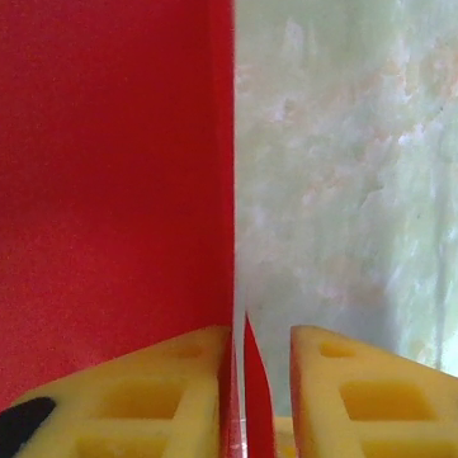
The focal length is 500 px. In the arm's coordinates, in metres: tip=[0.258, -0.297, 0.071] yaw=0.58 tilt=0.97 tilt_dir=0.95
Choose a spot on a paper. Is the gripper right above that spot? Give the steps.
Paper: pixel (39, 176)
Where the gripper would land: (93, 252)
Error right in the image ≈ -0.012 m
Error up in the image ≈ 0.022 m
Image right, in the arm's axes = (cos(yaw), sin(yaw)) = (cos(0.58), sin(0.58)) = (0.836, 0.548)
Image up, in the arm's axes = (-sin(yaw), cos(yaw)) = (-0.548, 0.836)
Move = error right × image right + error up × image up = -0.012 × (0.836, 0.548) + 0.022 × (-0.548, 0.836) = (-0.022, 0.012) m
Target = tip + move = (0.258, -0.297) + (-0.022, 0.012) = (0.236, -0.285) m
Distance to move = √((-0.022)² + 0.012²) = 0.025 m
Lined up (within 0.02 m)? 0.025 ≥ 0.02, so no
